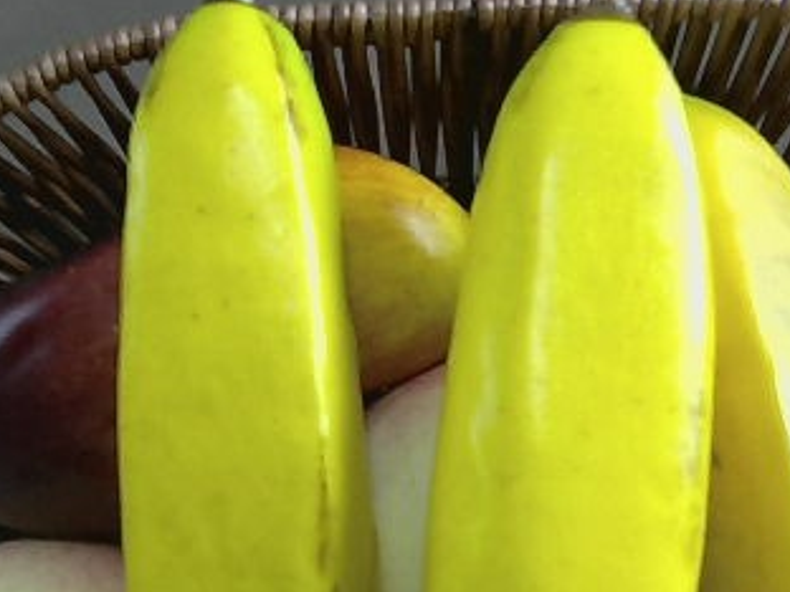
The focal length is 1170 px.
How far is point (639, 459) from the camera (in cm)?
16.4
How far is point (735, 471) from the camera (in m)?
0.184
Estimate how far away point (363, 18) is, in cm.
22.5
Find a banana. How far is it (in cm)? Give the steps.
Pixel: (249, 535)
Opposite edges: (123, 484), (365, 464)
Apparent size = sqrt((365 - 123)^2 + (484 - 464)^2) = 243 px
Real size: about 3.8 cm
Distance = focal length * real size / apparent size = 1170 * 3.8 / 243 = 18.3 cm
